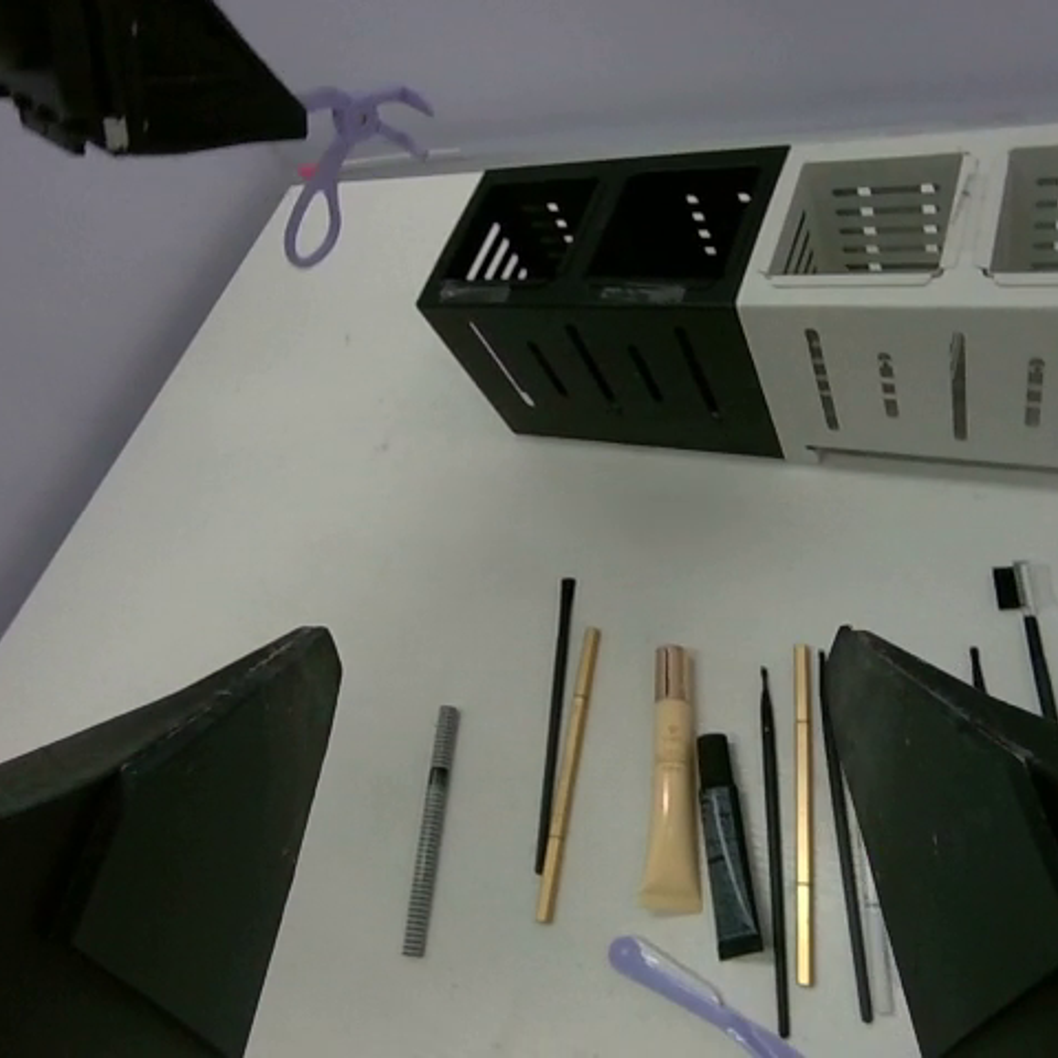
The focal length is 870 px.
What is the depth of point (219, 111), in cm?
30.2
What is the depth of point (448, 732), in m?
0.484
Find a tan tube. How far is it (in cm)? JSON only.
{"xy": [668, 876], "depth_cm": 39.3}
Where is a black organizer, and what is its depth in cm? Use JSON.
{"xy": [587, 281], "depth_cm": 43.6}
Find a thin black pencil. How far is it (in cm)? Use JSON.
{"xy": [567, 585], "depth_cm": 50.4}
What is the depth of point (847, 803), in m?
0.390
